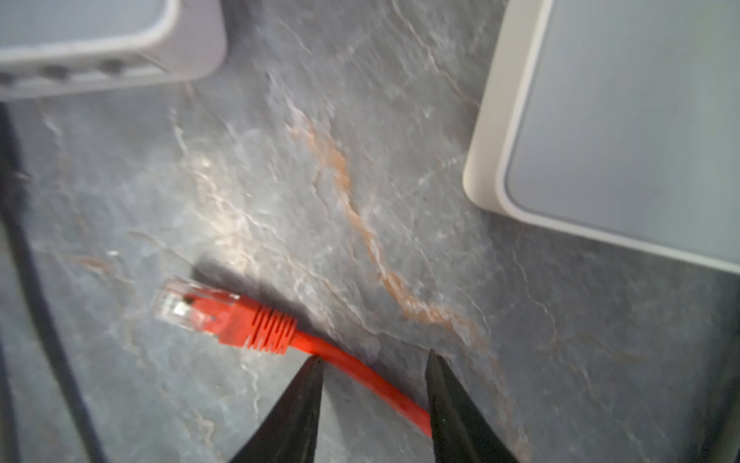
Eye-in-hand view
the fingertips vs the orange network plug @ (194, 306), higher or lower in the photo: lower
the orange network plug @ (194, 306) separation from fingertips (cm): 6.3
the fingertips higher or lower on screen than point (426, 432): higher
